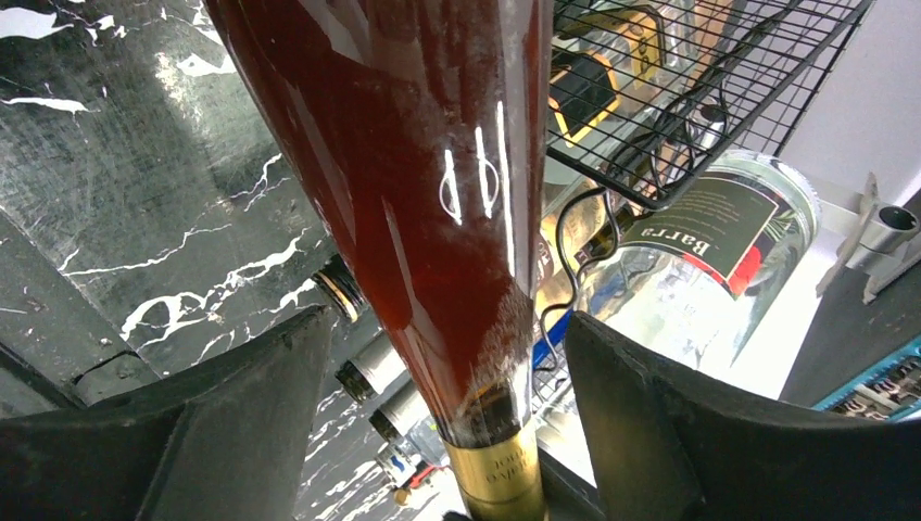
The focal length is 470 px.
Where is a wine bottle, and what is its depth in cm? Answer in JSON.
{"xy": [685, 287], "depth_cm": 23.8}
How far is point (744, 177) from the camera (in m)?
0.275
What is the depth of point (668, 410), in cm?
7.9
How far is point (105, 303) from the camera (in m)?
0.194
